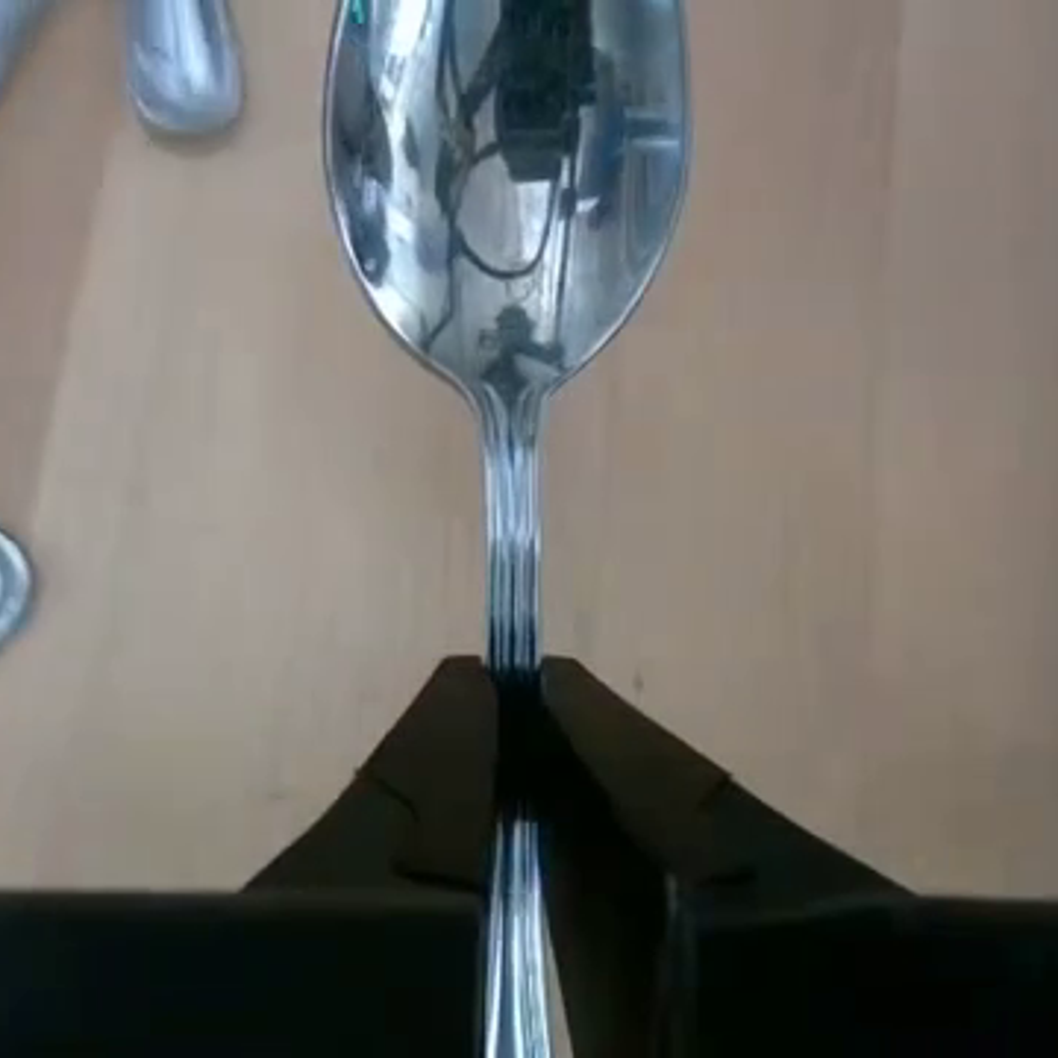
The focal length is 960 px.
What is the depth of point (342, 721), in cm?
15.3
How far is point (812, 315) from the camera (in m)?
0.169
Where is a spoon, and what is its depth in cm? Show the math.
Location: (186, 54)
Edges: (127, 67), (239, 67)
Apparent size = 239 - 127 = 112 px
Real size ≈ 2.0 cm
Depth = focal length × real size / apparent size = 960 × 2.0 / 112 = 17.1 cm
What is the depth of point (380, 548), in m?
0.158
